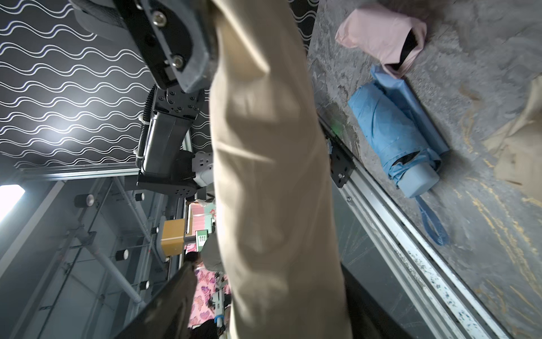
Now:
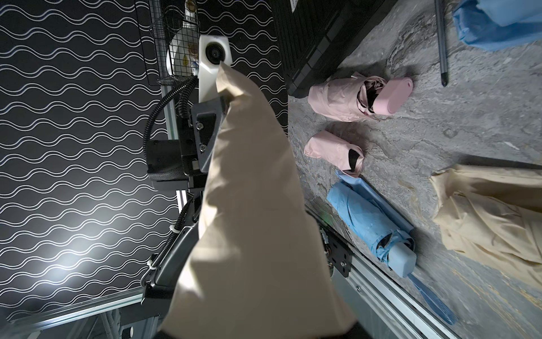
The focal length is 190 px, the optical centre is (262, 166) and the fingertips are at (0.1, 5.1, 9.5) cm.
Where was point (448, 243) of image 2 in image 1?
[503, 171]
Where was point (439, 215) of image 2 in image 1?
[520, 134]
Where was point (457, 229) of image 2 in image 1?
[537, 154]
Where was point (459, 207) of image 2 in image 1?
out of view
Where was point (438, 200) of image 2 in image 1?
[518, 117]
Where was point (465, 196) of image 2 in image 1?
out of view
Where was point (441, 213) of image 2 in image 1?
[525, 132]
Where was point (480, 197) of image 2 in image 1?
out of view
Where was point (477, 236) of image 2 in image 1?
out of view
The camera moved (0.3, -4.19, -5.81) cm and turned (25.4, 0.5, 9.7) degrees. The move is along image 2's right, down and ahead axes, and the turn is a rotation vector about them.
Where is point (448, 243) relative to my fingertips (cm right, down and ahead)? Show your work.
In image 1: (503, 171)
Lens distortion: small
With the camera's turn undone = (503, 171) rotated by (-25.4, -0.5, -9.7) degrees = (519, 215)
Disparity in x = 519 − 448 = 71 px
Pixels from centre = 519 − 262 = 257 px
Depth = (focal length × move right − pixels from centre × move ahead) ÷ disparity = (190 × 0.3 − 257 × (-5.81)) ÷ 71 = (57 − (-1493.17)) ÷ 71 = 1550.17 ÷ 71 = 21.8 cm
Right of the camera ≈ 21.5 cm
Down from the camera ≈ 8.3 cm
Offset = (right, down, depth) − fingertips = (21.5, 8.3, 21.8) − (0.1, 5.1, 9.5) = (21.4, 3.2, 12.3) cm
Between the fingers? no
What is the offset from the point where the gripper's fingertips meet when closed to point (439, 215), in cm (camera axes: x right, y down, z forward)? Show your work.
In image 1: (520, 134)
Lens distortion: small
With the camera's turn undone = (520, 134) rotated by (-25.4, -0.5, -9.7) degrees = (507, 177)
Disparity in x = 507 − 439 = 68 px
Pixels from centre = 507 − 262 = 245 px
Depth = (focal length × move right − pixels from centre × move ahead) ÷ disparity = (190 × 0.3 − 245 × (-5.81)) ÷ 68 = (57 − (-1423.45)) ÷ 68 = 1480.45 ÷ 68 = 21.8 cm
Right of the camera ≈ 20.5 cm
Down from the camera ≈ 5.3 cm
Offset = (right, down, depth) − fingertips = (20.5, 5.3, 21.8) − (0.1, 5.1, 9.5) = (20.4, 0.2, 12.3) cm
Between the fingers? no
